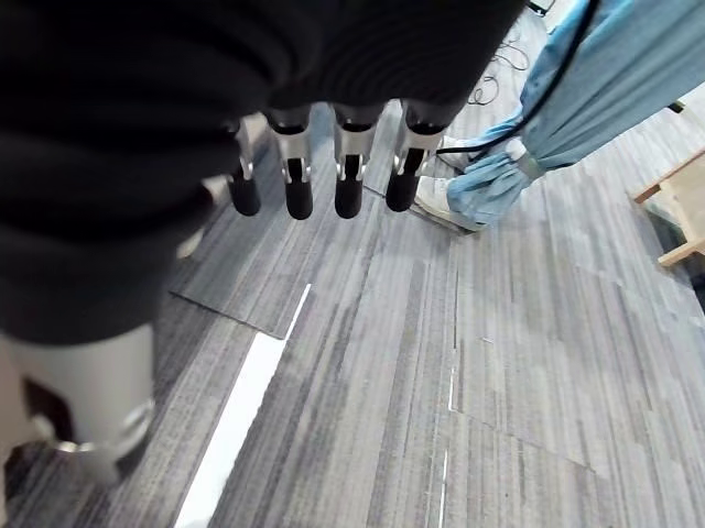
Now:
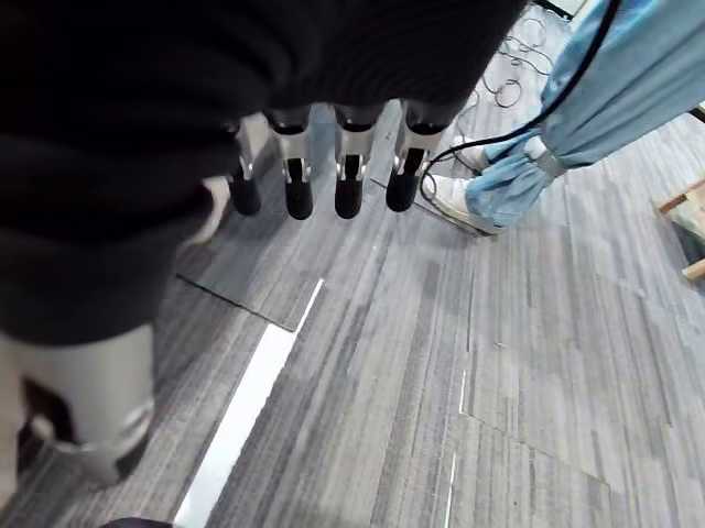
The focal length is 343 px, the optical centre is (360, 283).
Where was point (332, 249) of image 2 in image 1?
[317, 254]
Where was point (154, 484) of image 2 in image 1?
[148, 501]
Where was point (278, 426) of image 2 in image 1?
[270, 435]
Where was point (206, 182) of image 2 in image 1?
on the gripper
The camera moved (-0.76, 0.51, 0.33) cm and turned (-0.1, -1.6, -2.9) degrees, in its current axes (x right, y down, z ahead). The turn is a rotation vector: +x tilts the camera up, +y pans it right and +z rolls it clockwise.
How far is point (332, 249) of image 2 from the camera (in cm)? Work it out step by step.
Match in image 1: (317, 254)
Lens distortion: small
Without the rotation = (317, 254) rotated by (0.1, 1.6, 2.9) degrees = (328, 252)
Shift in x = 328 - 332 = -4 px, too small to triangulate
Depth by eye ≈ 73.7 cm
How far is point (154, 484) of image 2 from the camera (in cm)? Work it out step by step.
Match in image 1: (148, 501)
Lens distortion: small
Without the rotation = (148, 501) rotated by (0.1, 1.6, 2.9) degrees = (151, 486)
Shift in x = 151 - 154 = -3 px, too small to triangulate
Depth by eye ≈ 58.5 cm
